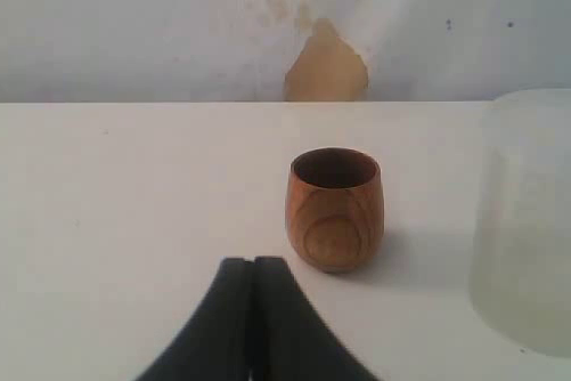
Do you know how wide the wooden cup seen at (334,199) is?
around 0.072 meters

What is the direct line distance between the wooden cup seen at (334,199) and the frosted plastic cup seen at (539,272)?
around 0.131 meters

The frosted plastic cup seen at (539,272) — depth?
around 0.339 meters

